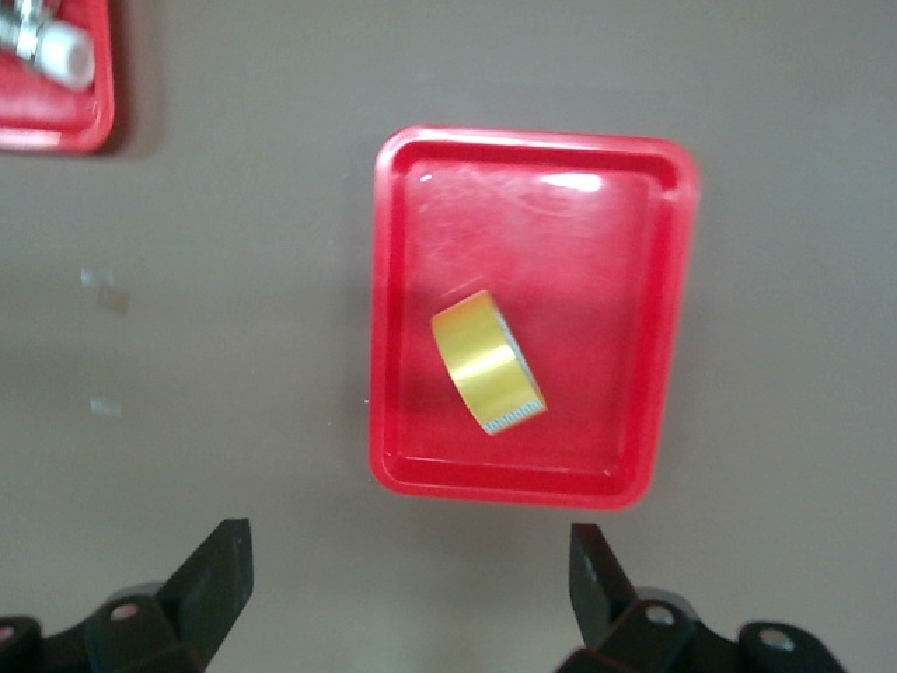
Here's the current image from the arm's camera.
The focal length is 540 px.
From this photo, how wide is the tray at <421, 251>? about 264 millimetres
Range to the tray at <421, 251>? about 489 millimetres
